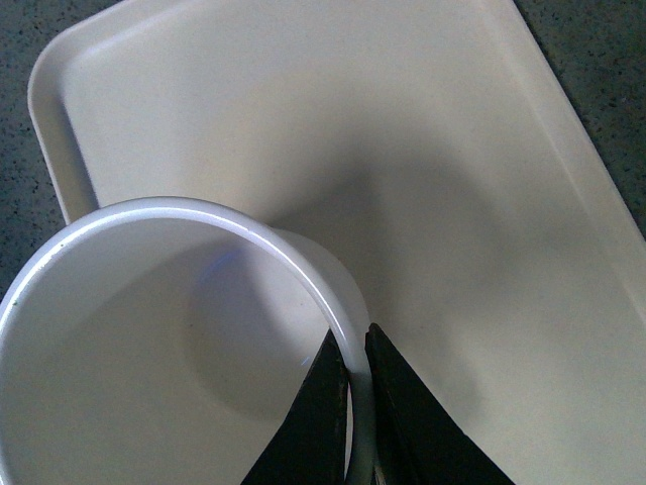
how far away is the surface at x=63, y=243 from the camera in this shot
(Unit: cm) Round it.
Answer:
8
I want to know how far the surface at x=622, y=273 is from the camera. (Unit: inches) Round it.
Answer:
7
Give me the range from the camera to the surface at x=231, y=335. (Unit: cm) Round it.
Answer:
17
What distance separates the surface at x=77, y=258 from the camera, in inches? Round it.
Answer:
4
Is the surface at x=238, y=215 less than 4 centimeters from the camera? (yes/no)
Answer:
No
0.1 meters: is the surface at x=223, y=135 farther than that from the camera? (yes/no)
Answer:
Yes
